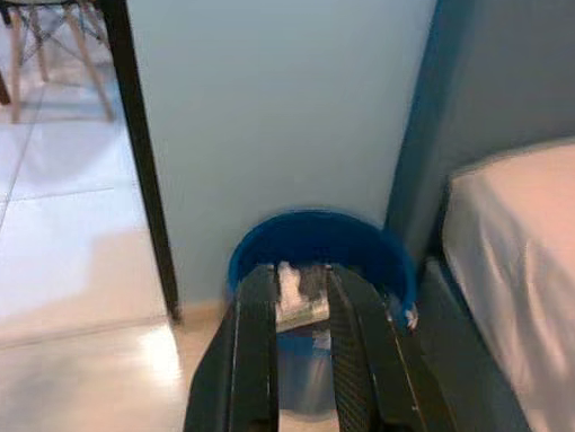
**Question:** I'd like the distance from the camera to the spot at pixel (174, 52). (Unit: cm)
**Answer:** 66.0

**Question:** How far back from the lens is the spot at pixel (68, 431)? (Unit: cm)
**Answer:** 84.5

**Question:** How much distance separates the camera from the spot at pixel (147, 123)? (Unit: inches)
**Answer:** 28.3

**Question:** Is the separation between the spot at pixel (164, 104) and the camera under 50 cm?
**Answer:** No.

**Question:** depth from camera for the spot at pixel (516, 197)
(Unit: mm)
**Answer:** 734

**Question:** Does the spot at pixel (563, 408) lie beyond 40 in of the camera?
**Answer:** No.

